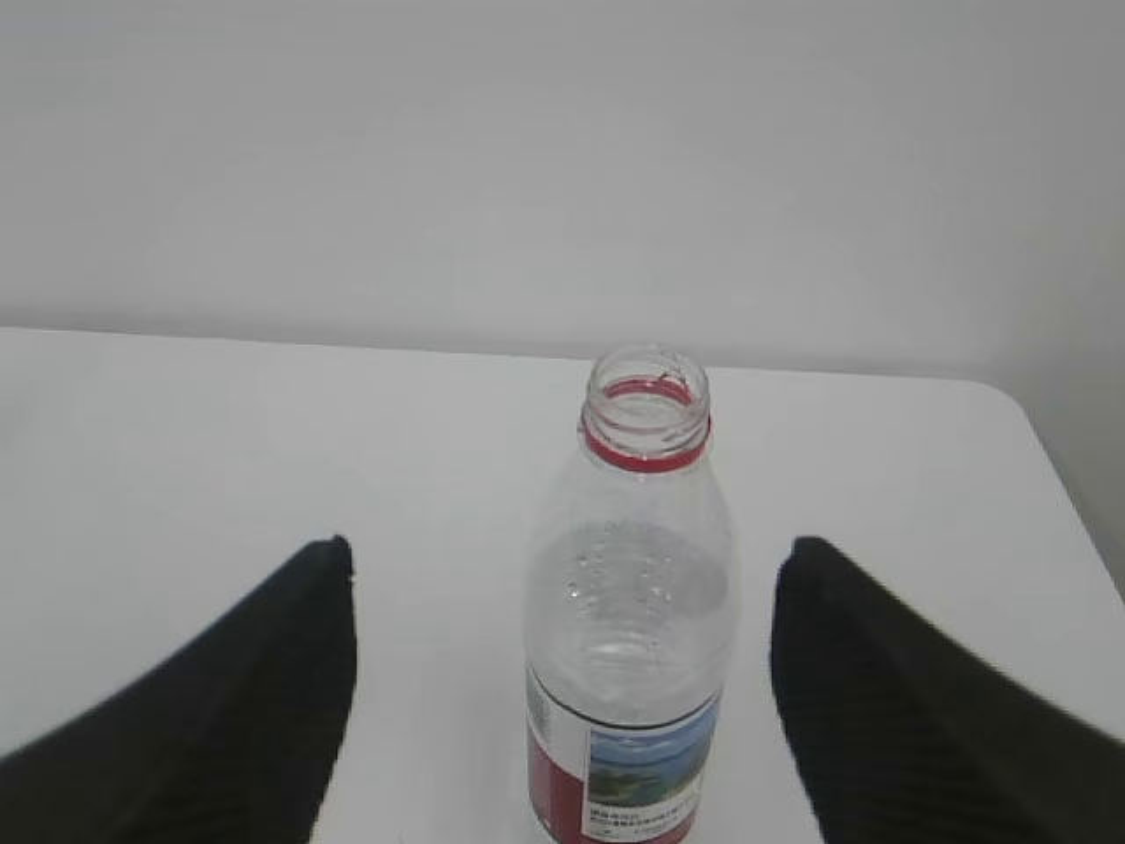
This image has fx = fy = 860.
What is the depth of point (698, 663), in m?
0.236
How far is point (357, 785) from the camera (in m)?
0.349
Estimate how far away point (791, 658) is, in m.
0.111
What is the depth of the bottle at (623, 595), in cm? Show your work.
True span: about 5.8 cm
Opposite edges: (524, 595), (733, 595)
Span in the image = 733 - 524 = 209 px
Depth = focal length * true span / span in the image = 860 * 5.8 / 209 = 23.9 cm
